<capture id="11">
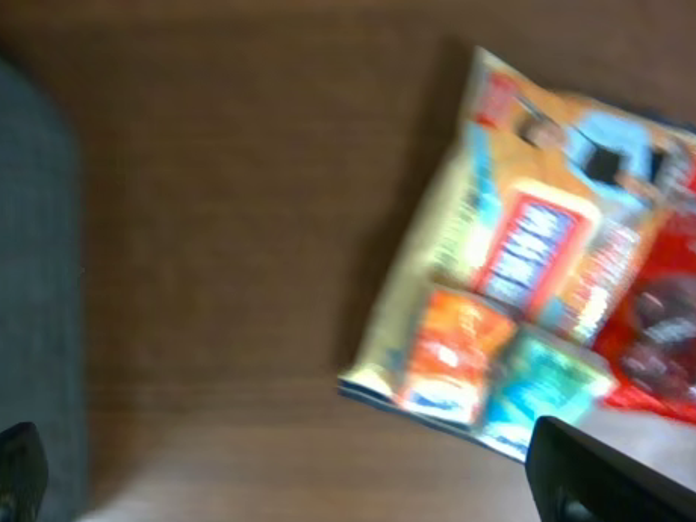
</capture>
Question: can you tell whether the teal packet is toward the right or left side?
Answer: Right

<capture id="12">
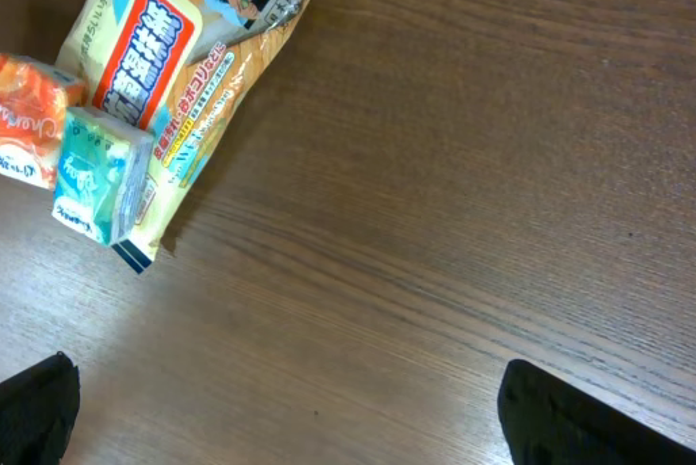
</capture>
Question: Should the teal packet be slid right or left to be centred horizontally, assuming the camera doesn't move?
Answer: Right

